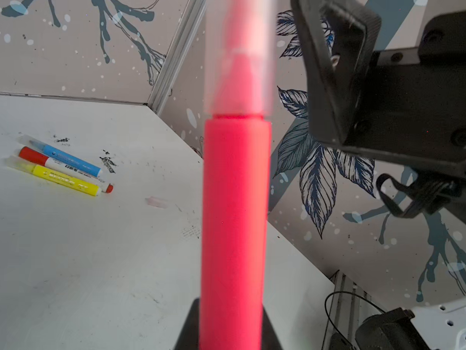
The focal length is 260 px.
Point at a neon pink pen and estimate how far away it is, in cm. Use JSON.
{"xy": [235, 324], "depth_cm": 5.5}
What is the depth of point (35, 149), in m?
0.429
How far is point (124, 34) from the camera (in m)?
0.668
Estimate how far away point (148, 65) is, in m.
0.782
